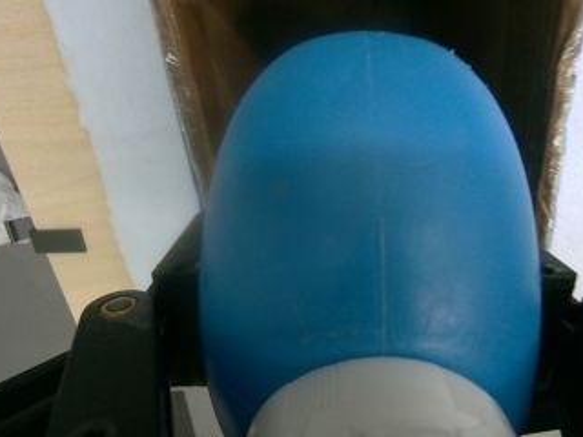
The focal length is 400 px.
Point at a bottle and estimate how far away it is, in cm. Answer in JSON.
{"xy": [368, 219], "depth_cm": 6.3}
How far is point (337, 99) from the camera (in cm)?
6.9
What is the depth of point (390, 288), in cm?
6.1
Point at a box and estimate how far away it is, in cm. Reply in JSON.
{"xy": [194, 110], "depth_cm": 10.5}
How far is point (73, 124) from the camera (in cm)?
28.8
